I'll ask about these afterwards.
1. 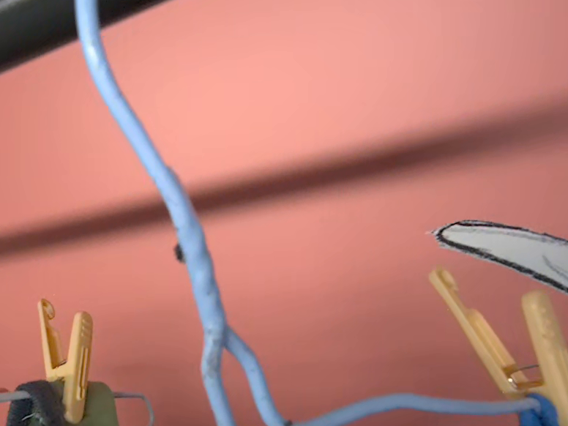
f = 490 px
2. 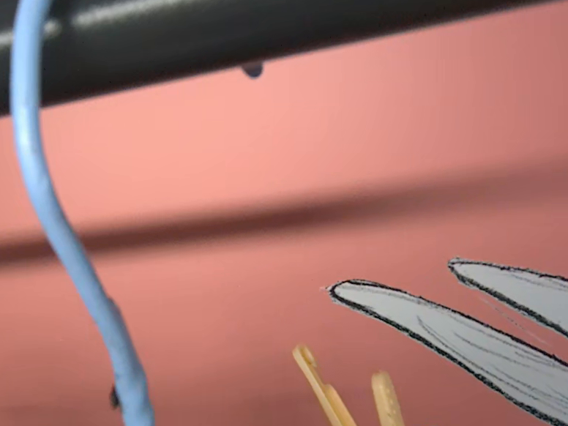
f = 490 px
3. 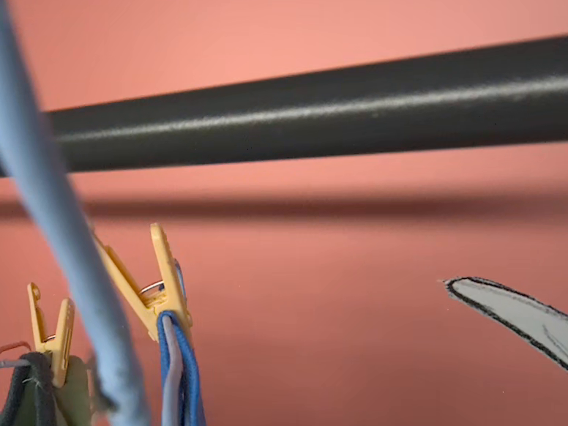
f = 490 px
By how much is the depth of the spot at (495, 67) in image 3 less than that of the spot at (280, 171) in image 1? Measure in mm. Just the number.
325

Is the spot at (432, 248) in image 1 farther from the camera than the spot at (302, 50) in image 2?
Yep

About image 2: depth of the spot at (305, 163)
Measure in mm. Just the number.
424

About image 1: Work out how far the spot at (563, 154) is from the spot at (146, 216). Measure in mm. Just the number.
323

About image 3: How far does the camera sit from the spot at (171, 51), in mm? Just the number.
469

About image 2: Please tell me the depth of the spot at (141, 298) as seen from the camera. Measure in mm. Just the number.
413

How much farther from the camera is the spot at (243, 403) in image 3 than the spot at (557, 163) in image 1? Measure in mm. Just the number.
86

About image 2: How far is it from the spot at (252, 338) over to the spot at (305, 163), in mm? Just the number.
145

